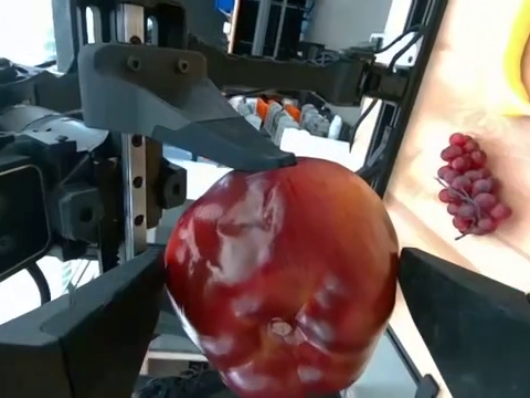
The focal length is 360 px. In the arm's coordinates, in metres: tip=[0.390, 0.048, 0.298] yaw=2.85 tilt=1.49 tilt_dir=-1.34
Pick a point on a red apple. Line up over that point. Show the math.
Red apple: pixel (283, 244)
Where the gripper would land: (280, 262)
Error right in the image ≈ 0.019 m
Error up in the image ≈ -0.007 m (as if seen from straight overhead; perspective puts the point's pixel above the landing spot)
Image right, in the arm's axes = (cos(yaw), sin(yaw)) = (cos(2.85), sin(2.85)) = (-0.958, 0.287)
Image up, in the arm's axes = (-sin(yaw), cos(yaw)) = (-0.287, -0.958)
Move = error right · image right + error up · image up = 0.019 · (-0.958, 0.287) + (-0.007) · (-0.287, -0.958) = (-0.016, 0.012) m
Target = tip + move = (0.390, 0.048) + (-0.016, 0.012) = (0.374, 0.060) m
Length of the move = √((-0.016)² + 0.012²) = 0.02000 m
Lined up before the move (within 0.02 m)? 0.02000 ≥ 0.02, so no
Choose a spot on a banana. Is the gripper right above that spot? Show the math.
Banana: pixel (516, 104)
Where the gripper would land: (280, 262)
Error right in the image ≈ -0.081 m (as if seen from straight overhead; perspective puts the point's pixel right of the landing spot)
Error up in the image ≈ 0.256 m
Image right, in the arm's axes = (cos(yaw), sin(yaw)) = (cos(2.85), sin(2.85)) = (-0.958, 0.287)
Image up, in the arm's axes = (-sin(yaw), cos(yaw)) = (-0.287, -0.958)
Move = error right · image right + error up · image up = -0.081 · (-0.958, 0.287) + 0.256 · (-0.287, -0.958) = (0.004, -0.268) m
Target = tip + move = (0.390, 0.048) + (0.004, -0.268) = (0.394, -0.220) m
Length of the move = √(0.004² + (-0.268)²) = 0.268 m
Lined up (within 0.02 m)? 0.268 ≥ 0.02, so no
